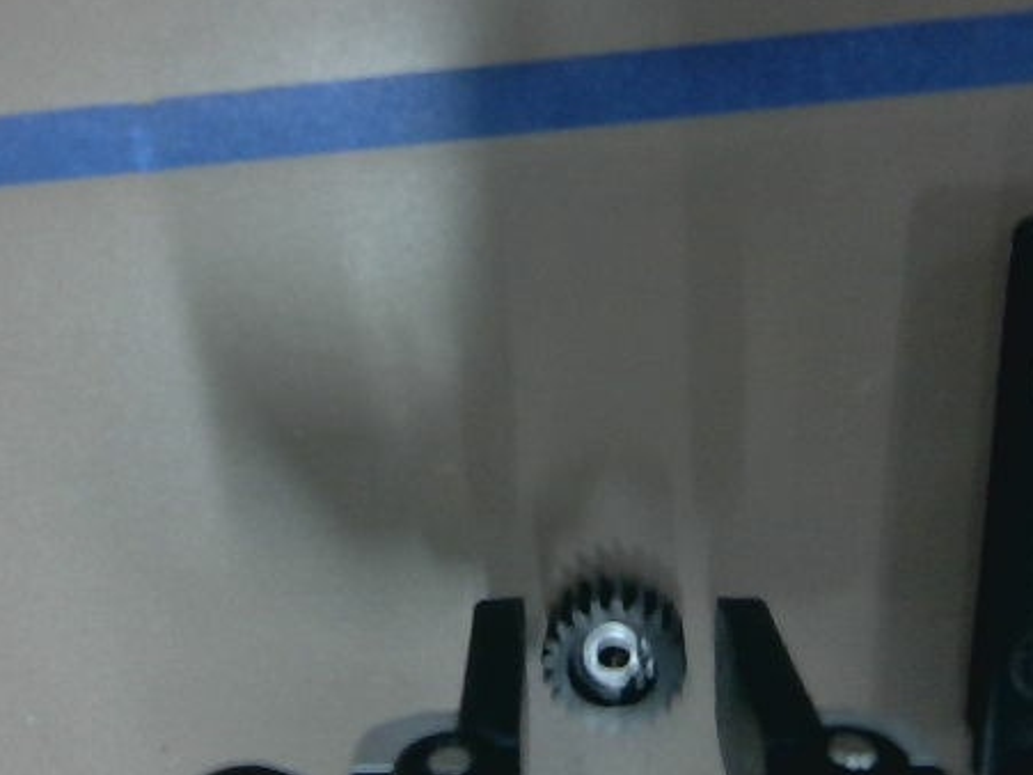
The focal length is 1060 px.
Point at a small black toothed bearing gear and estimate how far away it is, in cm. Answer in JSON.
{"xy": [614, 633], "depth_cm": 16.2}
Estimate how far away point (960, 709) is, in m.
0.173
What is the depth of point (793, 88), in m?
0.149
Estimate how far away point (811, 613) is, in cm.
16.9
